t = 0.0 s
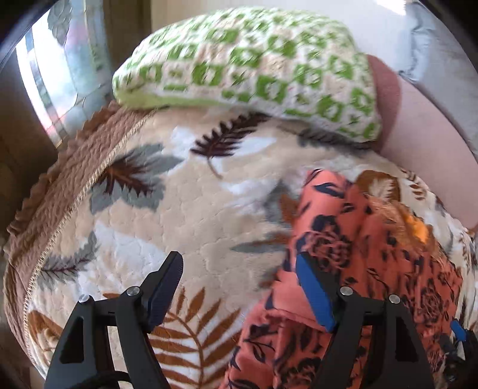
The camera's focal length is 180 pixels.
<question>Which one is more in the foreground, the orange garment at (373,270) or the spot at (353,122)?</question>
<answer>the orange garment at (373,270)</answer>
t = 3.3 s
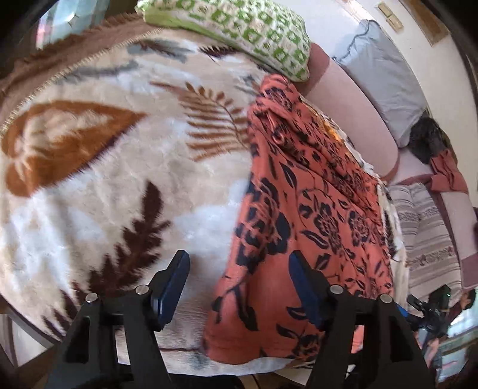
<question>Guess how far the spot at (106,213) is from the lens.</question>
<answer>10.3 centimeters</answer>
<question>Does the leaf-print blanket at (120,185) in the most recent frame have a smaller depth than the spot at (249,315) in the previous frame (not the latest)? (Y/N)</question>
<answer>Y</answer>
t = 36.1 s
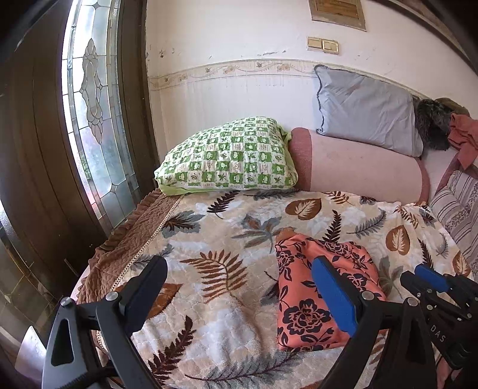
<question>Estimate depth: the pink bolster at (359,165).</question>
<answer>64.8 centimeters</answer>
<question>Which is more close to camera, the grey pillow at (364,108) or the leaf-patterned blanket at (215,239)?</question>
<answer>the leaf-patterned blanket</answer>
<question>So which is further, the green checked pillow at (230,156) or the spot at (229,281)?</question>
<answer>the green checked pillow at (230,156)</answer>
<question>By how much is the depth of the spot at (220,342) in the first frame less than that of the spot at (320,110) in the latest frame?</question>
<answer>60.6 centimeters</answer>
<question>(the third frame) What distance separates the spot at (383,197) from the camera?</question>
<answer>63.7 centimeters</answer>
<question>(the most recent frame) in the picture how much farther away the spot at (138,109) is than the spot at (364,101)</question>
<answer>26.8 centimeters</answer>
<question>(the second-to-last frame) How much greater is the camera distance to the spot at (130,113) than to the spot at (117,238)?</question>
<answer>3.7 centimeters</answer>
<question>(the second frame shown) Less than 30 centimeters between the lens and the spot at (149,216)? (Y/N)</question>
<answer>Y</answer>
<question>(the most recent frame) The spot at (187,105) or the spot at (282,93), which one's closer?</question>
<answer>the spot at (282,93)</answer>
